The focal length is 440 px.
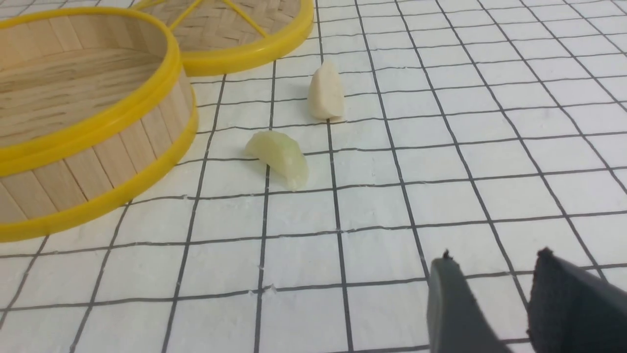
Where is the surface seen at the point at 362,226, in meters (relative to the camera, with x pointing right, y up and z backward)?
(0.026, -0.027, -0.287)

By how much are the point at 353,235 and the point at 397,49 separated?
254mm

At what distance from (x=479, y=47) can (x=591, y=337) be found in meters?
0.42

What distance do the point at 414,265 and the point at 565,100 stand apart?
0.730 feet

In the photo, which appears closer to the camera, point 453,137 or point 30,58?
point 453,137

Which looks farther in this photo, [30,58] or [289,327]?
[30,58]

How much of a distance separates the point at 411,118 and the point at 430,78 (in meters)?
0.07

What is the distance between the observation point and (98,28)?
1.377ft

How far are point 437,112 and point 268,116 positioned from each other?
14.4cm

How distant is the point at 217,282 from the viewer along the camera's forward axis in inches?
10.34

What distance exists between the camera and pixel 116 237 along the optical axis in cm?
29.2

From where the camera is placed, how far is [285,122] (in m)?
0.38

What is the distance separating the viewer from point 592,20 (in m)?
0.48

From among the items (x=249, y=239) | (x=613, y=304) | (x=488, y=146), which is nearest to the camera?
(x=613, y=304)

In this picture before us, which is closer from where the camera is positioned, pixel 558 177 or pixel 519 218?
pixel 519 218

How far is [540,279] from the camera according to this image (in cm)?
10.3

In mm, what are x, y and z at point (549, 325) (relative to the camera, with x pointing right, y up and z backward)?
(50, -31, -99)

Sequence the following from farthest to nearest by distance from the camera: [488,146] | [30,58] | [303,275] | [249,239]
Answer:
1. [30,58]
2. [488,146]
3. [249,239]
4. [303,275]

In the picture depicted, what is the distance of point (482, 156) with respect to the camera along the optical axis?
1.085 feet

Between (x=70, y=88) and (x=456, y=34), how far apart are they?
0.38 metres

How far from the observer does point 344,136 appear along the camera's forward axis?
359 mm

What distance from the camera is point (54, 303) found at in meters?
0.26

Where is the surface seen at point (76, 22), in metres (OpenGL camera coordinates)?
(-0.229, 0.151, -0.415)
